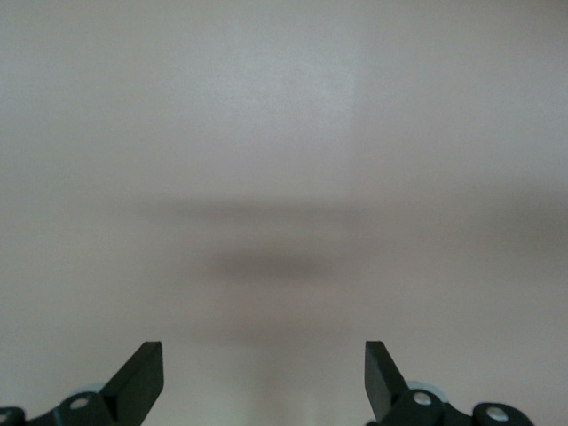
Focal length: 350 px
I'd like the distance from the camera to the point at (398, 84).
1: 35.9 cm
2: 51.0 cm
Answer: 2
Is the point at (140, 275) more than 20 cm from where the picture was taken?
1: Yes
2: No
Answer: 1
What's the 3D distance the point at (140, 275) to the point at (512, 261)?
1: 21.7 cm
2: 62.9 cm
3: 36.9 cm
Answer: 2
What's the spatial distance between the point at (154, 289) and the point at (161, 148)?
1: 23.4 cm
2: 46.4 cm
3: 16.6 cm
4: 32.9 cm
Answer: 1
